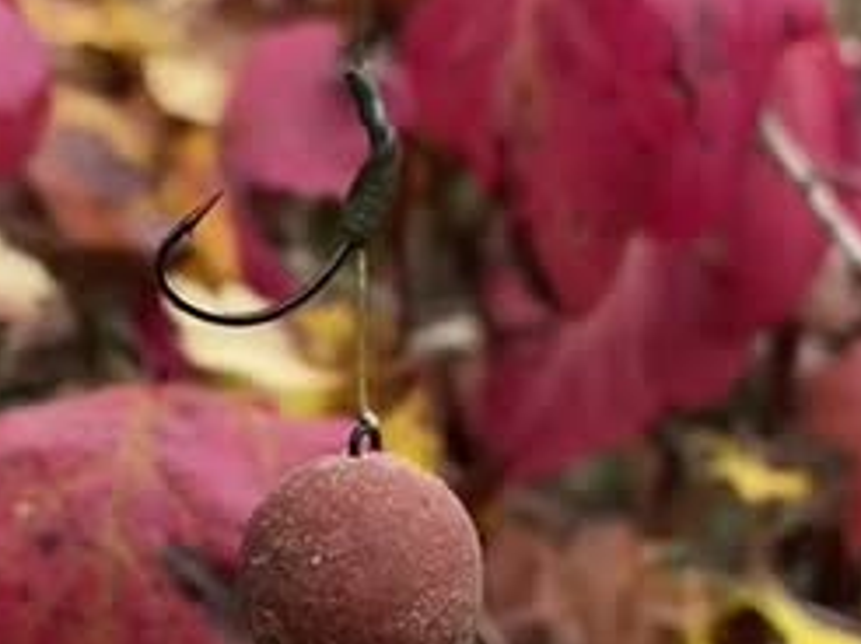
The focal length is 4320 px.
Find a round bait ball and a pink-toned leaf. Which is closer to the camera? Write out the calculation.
Round bait ball: pixel (362, 575), depth ≈ 34.9 cm
Pink-toned leaf: pixel (663, 306), depth ≈ 60.8 cm
Compare the depths: 34.9 < 60.8
Closer: round bait ball
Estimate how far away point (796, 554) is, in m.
0.708
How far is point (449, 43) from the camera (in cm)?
54.8
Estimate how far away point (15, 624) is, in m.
0.461
